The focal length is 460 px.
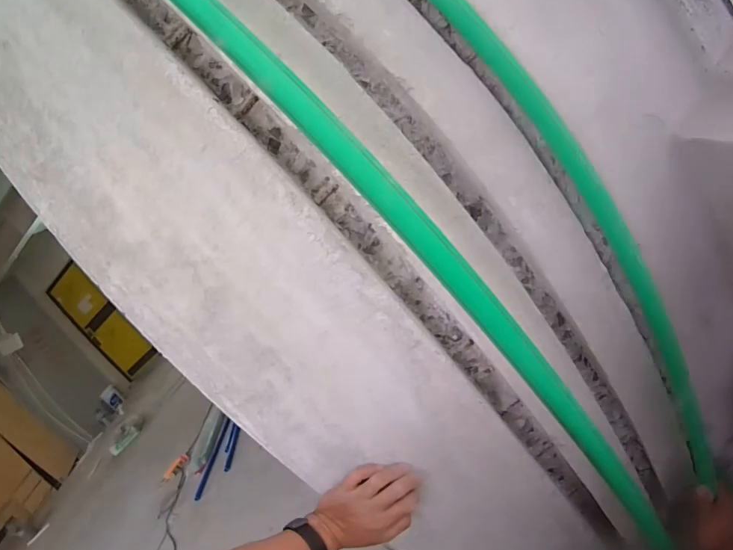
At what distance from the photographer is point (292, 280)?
0.429 meters

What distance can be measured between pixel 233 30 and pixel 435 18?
0.696ft

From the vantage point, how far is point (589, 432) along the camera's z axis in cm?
37.1

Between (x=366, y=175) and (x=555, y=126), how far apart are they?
18.9 centimetres

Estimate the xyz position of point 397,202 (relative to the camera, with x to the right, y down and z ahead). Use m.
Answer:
(0.022, -0.050, 0.314)

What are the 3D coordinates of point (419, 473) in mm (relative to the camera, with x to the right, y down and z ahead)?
(67, 232, 504)

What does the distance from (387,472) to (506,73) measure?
0.416 m

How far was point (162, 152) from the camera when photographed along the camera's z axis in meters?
0.385

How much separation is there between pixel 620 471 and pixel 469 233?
293 mm

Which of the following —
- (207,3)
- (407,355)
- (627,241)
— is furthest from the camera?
(407,355)

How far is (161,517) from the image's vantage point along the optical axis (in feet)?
6.157

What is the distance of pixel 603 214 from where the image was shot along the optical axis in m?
0.388

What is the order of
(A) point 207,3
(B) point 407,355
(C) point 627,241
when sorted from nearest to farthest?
(A) point 207,3, (C) point 627,241, (B) point 407,355

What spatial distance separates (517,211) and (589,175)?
0.079 meters

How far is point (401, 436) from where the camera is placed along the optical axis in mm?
488

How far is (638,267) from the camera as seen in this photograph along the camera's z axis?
1.313 feet

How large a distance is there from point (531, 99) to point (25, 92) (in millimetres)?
496

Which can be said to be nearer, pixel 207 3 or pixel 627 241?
pixel 207 3

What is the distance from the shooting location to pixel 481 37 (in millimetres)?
349

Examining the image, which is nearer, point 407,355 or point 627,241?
point 627,241

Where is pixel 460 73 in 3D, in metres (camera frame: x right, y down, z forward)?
(0.088, -0.177, 0.376)

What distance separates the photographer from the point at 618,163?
0.414m
